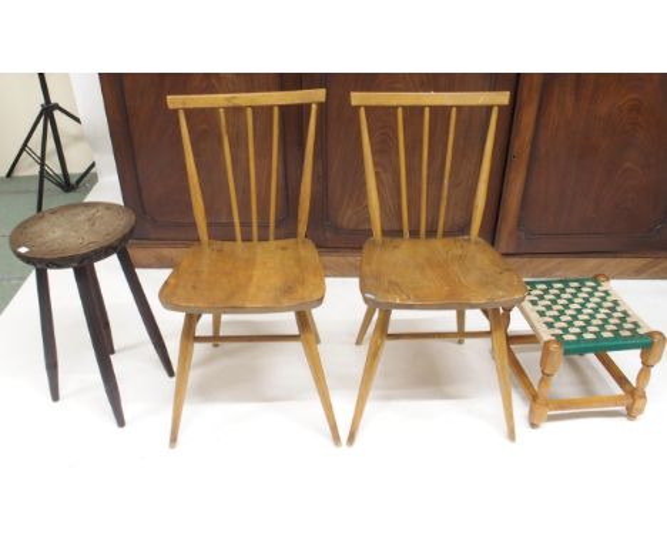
> What is the length of the chair seat near 245,278 at its widest or tallest, whichever is longer, in metres?
0.39 metres
> What is the length of the wooden chair near 251,258 at its widest or tallest, whichever is longer, in metres?
0.88 metres
> Along the viewing direction, how far away is the wooden chair near 251,258, in metres?
1.91 metres
> What's the depth of the chair back rest near 426,107 in this frame, in metres?
1.87 metres
> Let me know the depth of the chair seat near 245,278. Give it in metres.
1.81 metres
